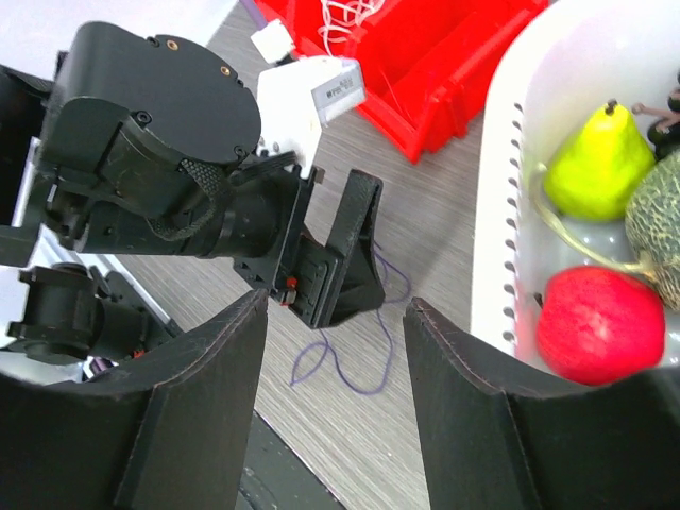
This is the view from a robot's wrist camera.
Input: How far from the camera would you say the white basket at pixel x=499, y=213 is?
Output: ~8.3 inches
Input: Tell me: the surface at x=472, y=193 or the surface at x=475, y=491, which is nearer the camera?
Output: The surface at x=475, y=491
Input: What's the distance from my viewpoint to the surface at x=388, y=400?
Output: ~13.9 inches
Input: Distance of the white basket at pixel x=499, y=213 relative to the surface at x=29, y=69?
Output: ~24.9 inches
